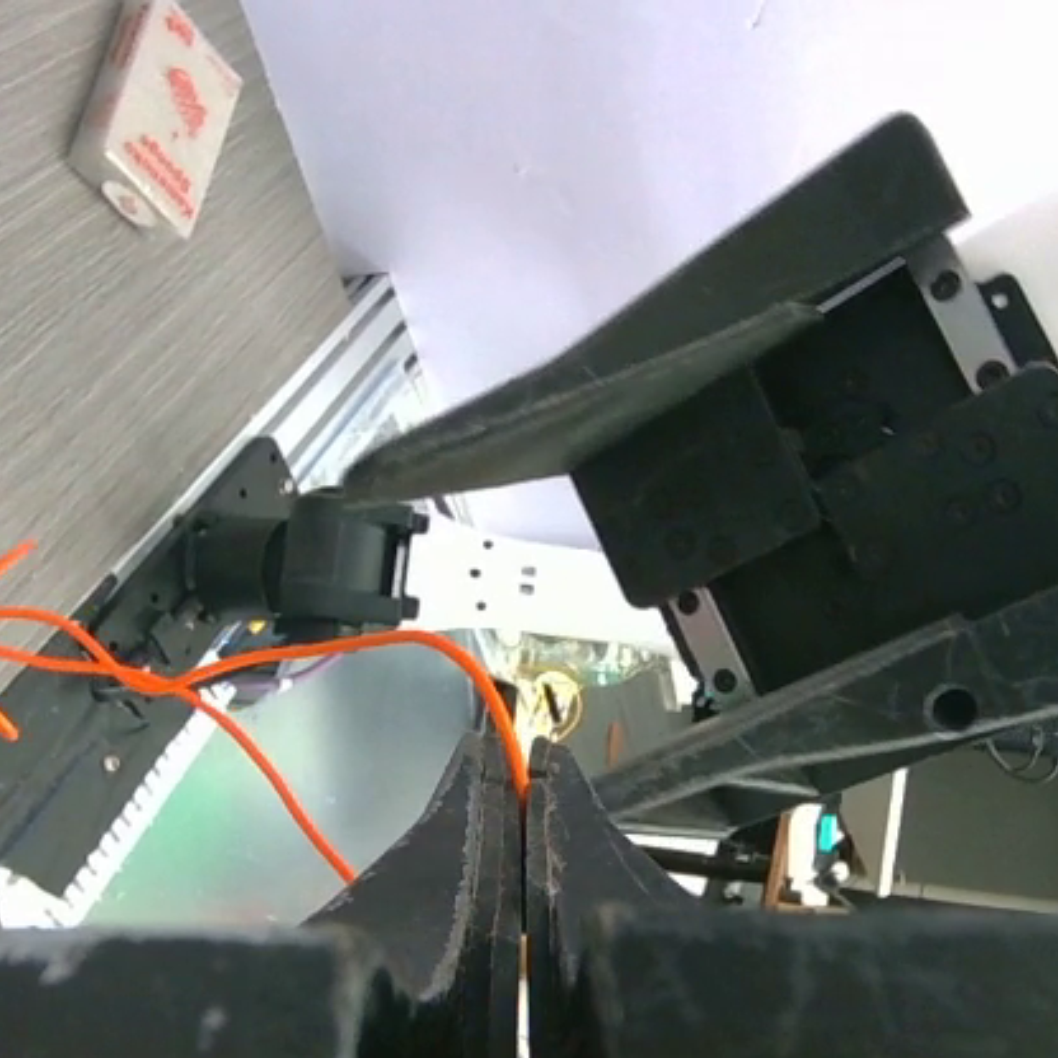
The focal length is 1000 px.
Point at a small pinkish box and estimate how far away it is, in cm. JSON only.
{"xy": [156, 115], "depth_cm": 52.6}
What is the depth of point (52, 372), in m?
0.51
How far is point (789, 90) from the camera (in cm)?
61.3
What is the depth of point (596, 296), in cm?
75.6
